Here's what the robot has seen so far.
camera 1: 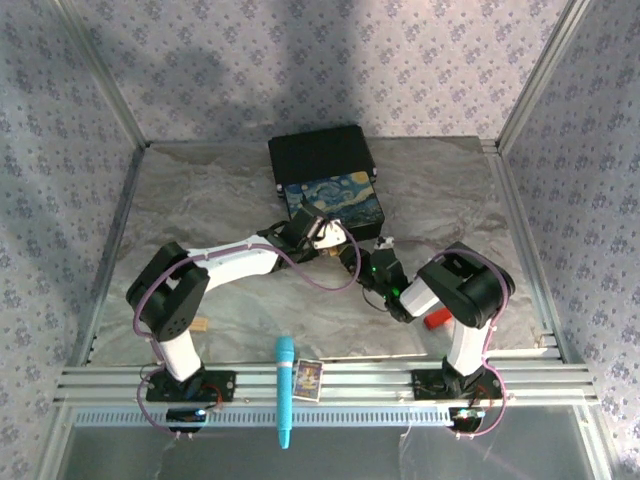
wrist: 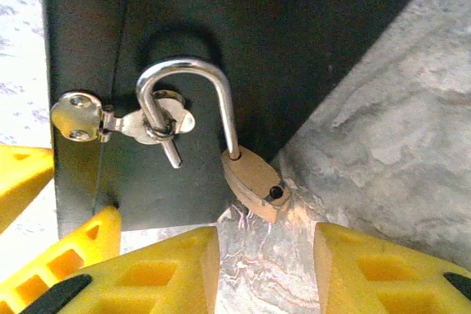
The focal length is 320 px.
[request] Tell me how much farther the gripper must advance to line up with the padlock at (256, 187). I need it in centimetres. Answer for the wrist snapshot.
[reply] About 2.5 centimeters.
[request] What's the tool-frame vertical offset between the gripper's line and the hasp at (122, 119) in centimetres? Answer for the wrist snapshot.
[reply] Up 3.2 centimeters.
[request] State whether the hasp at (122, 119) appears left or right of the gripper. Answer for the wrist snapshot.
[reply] Left.
